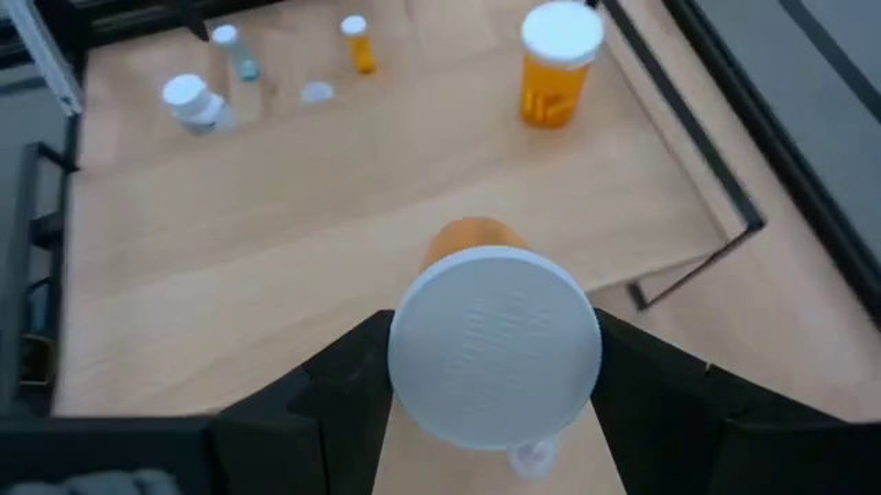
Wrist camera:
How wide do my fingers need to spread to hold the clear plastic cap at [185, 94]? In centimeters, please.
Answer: Close to 4.2cm.
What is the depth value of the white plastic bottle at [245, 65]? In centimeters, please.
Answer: Depth: 52.5cm.
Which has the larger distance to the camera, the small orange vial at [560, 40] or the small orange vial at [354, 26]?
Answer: The small orange vial at [354, 26] is deeper.
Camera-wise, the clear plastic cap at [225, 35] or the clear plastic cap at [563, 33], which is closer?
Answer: The clear plastic cap at [563, 33] is in front.
